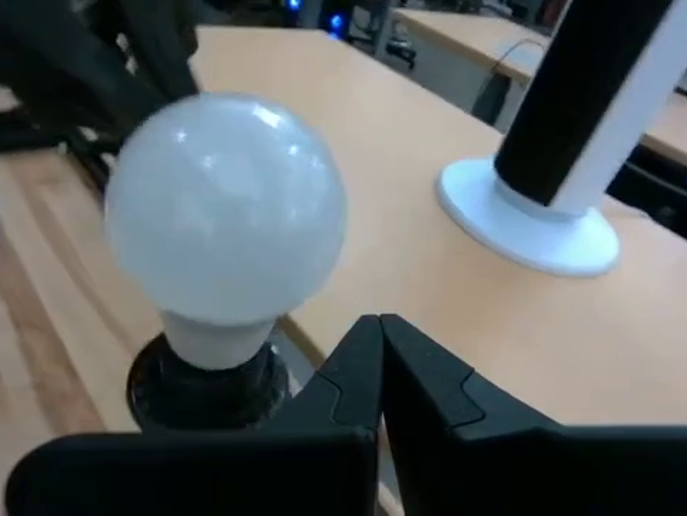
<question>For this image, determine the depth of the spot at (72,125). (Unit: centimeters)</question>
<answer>18.6</answer>
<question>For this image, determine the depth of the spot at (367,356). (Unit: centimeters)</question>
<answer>8.3</answer>
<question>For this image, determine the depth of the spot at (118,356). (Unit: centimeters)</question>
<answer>38.6</answer>
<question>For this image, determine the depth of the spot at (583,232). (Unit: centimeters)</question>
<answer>69.7</answer>
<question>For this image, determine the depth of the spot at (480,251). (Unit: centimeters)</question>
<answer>63.7</answer>
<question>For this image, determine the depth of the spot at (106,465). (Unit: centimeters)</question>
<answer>3.5</answer>
